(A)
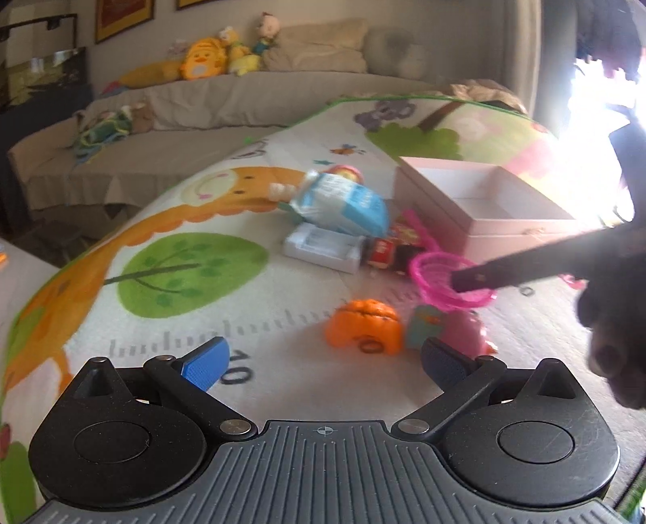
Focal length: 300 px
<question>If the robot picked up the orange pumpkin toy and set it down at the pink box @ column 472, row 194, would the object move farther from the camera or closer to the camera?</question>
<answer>farther</answer>
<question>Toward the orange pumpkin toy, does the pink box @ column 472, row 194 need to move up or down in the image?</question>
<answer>down</answer>
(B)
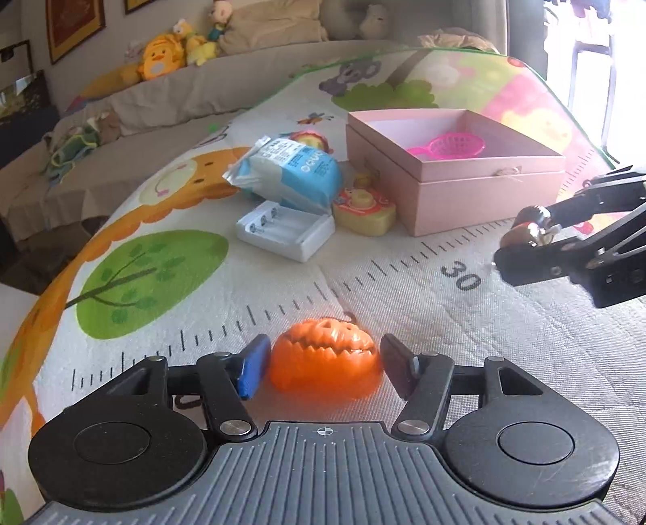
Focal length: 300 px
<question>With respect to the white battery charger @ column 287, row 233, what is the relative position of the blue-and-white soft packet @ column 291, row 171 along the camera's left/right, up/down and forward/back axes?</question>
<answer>0.1 cm right, 5.7 cm up and 1.3 cm forward</answer>
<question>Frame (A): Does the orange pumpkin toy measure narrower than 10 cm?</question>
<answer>yep</answer>
